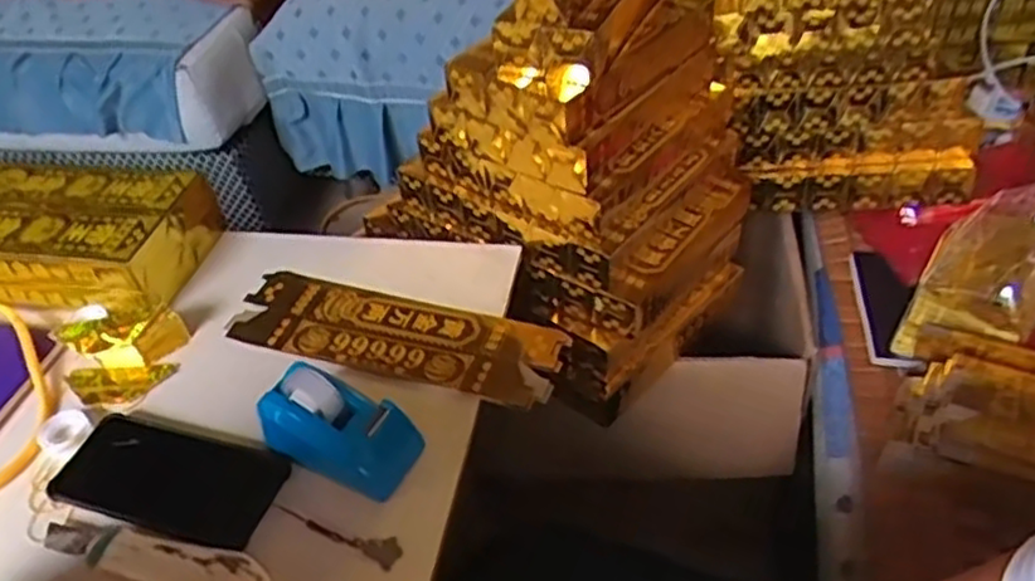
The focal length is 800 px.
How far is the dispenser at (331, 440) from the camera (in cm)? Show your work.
Opposite edges: (263, 395), (414, 465)
True size parallel to the image plane ~ 11.7 cm
Size in pixels = sqrt((414 - 263)**2 + (465 - 395)**2) = 166 px
Distance from the camera = focal length * true size / size in pixels = 800 * 11.7 / 166 = 56.4 cm
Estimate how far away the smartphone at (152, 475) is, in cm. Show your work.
Opposite edges: (70, 458), (270, 506)
True size parallel to the image plane ~ 14.6 cm
Size in pixels = sqrt((270 - 70)**2 + (506 - 458)**2) = 206 px
Distance from the camera = focal length * true size / size in pixels = 800 * 14.6 / 206 = 56.7 cm
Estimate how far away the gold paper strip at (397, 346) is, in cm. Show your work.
Opposite edges: (245, 295), (549, 367)
True size parallel to the image plane ~ 26.2 cm
Size in pixels = sqrt((549 - 245)**2 + (367 - 295)**2) = 312 px
Distance from the camera = focal length * true size / size in pixels = 800 * 26.2 / 312 = 67.2 cm
